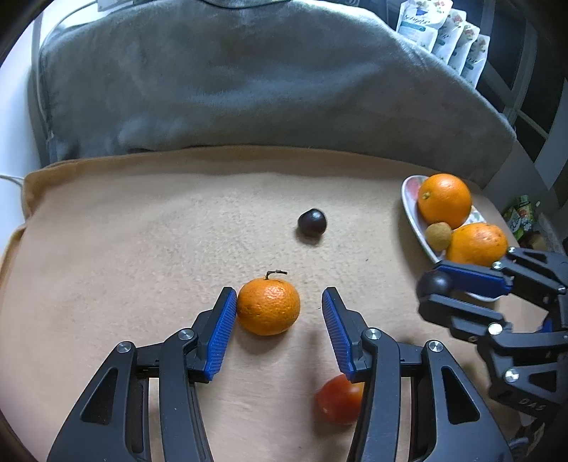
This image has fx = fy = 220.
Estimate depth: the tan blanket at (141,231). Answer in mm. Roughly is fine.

152

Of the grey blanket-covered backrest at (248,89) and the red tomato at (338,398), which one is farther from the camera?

grey blanket-covered backrest

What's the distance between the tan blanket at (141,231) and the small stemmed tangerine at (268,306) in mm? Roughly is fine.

120

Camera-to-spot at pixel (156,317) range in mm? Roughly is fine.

117

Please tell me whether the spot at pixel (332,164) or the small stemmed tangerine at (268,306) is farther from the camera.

spot at pixel (332,164)

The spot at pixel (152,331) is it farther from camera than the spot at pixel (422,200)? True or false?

false

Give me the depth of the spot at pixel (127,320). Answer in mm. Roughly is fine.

110

